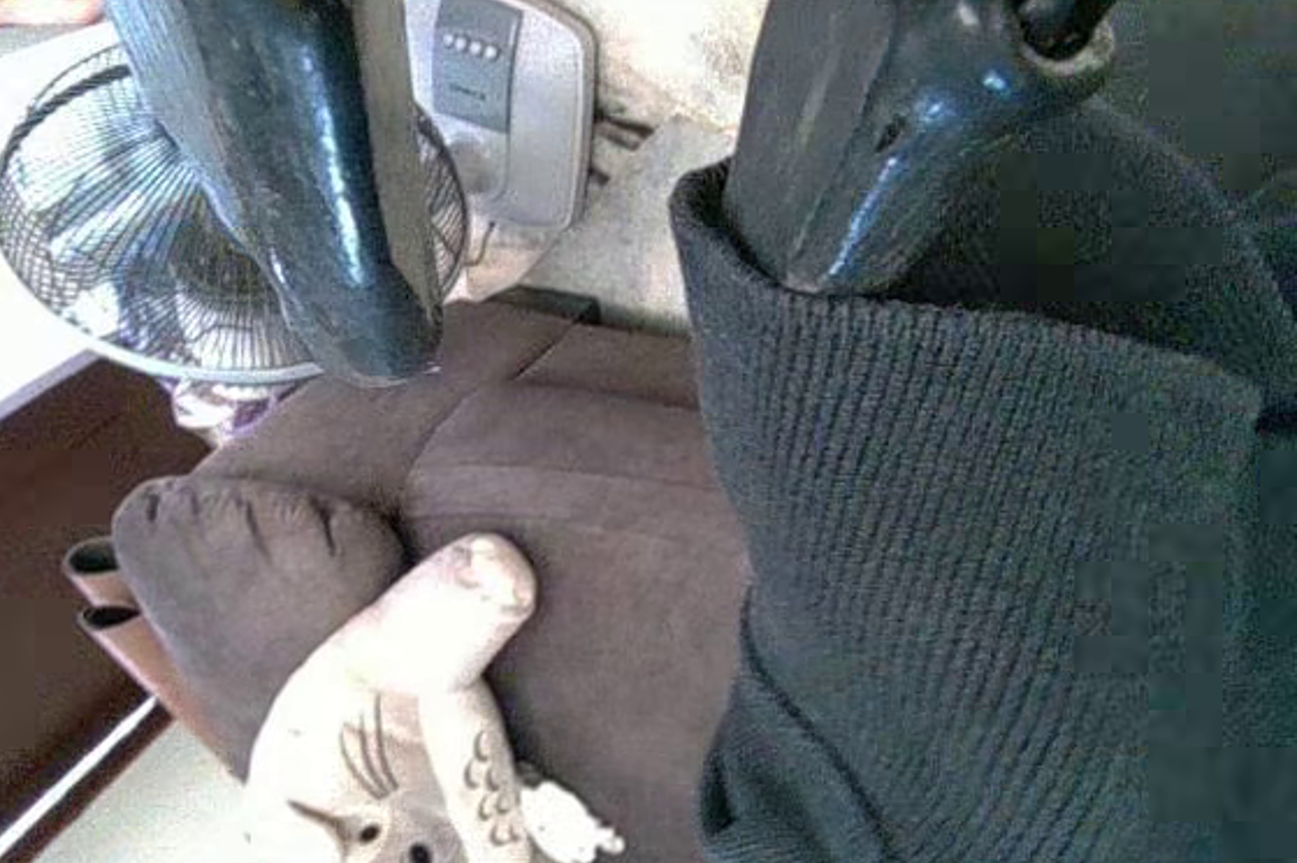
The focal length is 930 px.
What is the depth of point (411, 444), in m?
0.804
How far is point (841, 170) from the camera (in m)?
0.068
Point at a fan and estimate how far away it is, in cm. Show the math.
Pixel: (161, 230)
Endpoints: (32, 107), (209, 382)
Size in the image = √((209 − 32)² + (382 − 107)²) = 327 px
Real size ≈ 25.1 cm
Depth = focal length × real size / size in the image = 930 × 25.1 / 327 = 71.4 cm
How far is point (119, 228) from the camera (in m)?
0.751
